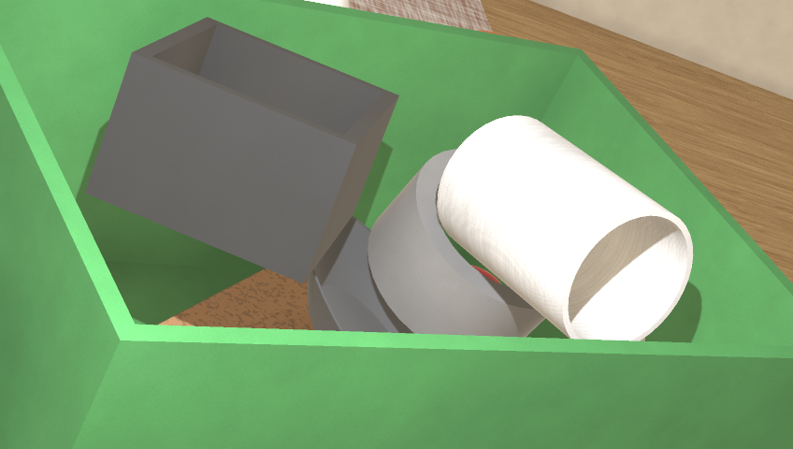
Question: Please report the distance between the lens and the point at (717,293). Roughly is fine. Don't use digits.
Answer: Eighty-one centimetres.

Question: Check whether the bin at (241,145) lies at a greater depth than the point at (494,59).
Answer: No.

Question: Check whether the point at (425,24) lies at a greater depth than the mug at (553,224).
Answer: Yes.

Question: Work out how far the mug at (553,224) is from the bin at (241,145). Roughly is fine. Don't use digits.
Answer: Fourteen centimetres.

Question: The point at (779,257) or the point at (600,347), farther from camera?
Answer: The point at (779,257).

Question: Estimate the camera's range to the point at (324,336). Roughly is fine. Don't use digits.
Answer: Fifty-eight centimetres.

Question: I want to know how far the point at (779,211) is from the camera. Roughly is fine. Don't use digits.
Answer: Three hundred twenty-seven centimetres.

